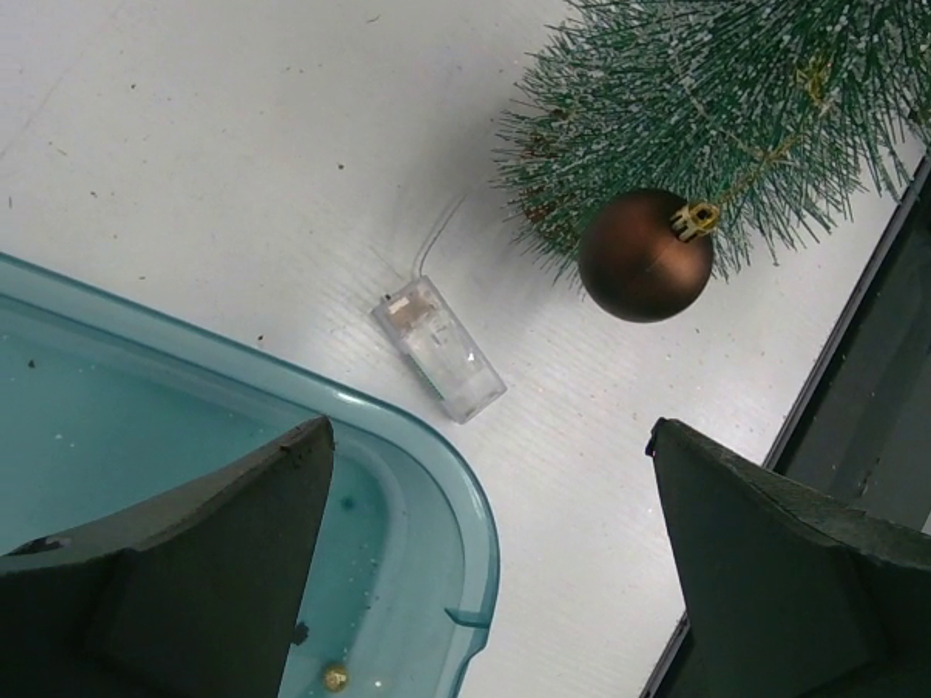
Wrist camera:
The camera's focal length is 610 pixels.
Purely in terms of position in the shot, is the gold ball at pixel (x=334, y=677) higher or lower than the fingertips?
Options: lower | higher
lower

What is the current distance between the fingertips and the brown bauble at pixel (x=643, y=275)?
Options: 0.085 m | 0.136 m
0.085 m

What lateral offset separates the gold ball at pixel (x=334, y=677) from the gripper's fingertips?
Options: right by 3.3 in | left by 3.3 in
left by 3.3 in

